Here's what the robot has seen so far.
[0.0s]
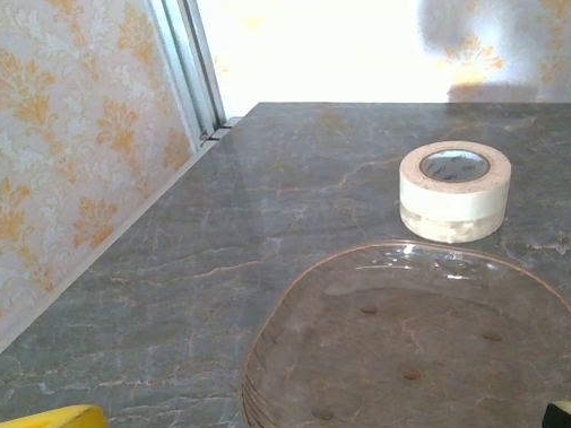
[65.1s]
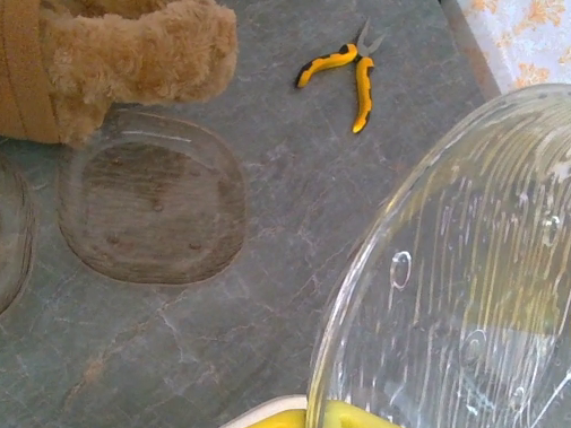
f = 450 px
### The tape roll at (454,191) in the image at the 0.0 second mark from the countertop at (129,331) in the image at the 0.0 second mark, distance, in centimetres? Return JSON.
{"value_cm": 20.4}

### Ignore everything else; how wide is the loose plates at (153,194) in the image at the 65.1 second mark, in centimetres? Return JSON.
{"value_cm": 14.7}

